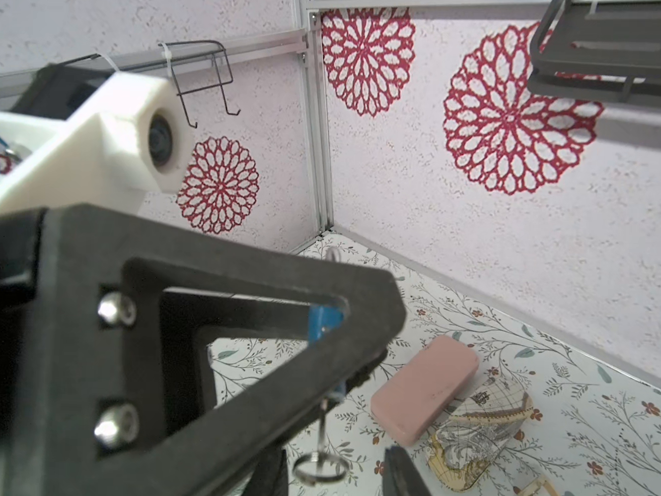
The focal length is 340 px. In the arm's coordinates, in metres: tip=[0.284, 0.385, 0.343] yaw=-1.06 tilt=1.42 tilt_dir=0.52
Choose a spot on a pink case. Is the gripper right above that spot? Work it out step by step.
Pink case: pixel (411, 399)
Spot straight below the gripper: (332, 465)
Gap right in the image: about 0.073 m
Gap up in the image: about 0.215 m
Image right, in the arm's axes = (cos(yaw), sin(yaw)) = (cos(-1.06), sin(-1.06)) = (0.489, -0.872)
Image up, in the arm's axes = (-sin(yaw), cos(yaw)) = (0.872, 0.489)
Move = gap right * image right + gap up * image up = 0.073 * (0.489, -0.872) + 0.215 * (0.872, 0.489) = (0.223, 0.041) m
New position = tip + move = (0.284, 0.385) + (0.223, 0.041) = (0.507, 0.426) m
Distance to move = sqrt(0.223^2 + 0.041^2) = 0.227 m
Lined up (within 0.02 m)? 0.227 >= 0.02, so no
